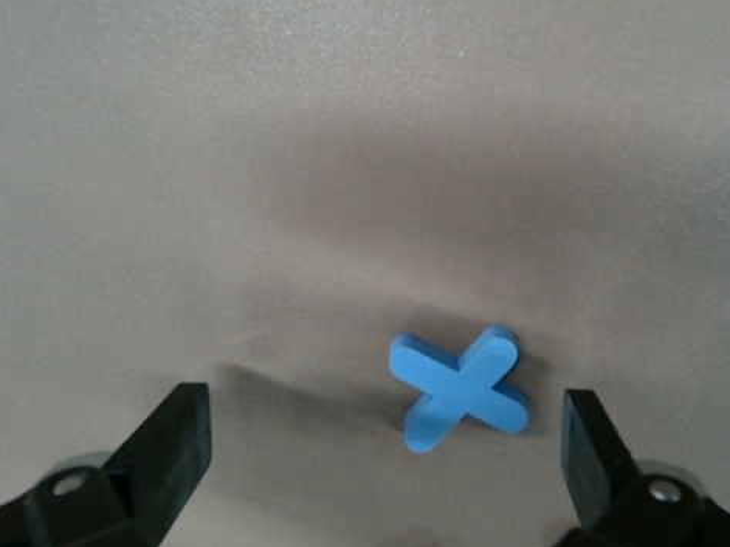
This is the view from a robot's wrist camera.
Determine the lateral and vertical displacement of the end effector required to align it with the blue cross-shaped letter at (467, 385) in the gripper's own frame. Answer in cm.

2.1 cm to the right, then 1.5 cm up

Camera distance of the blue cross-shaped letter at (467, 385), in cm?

About 14.9 cm

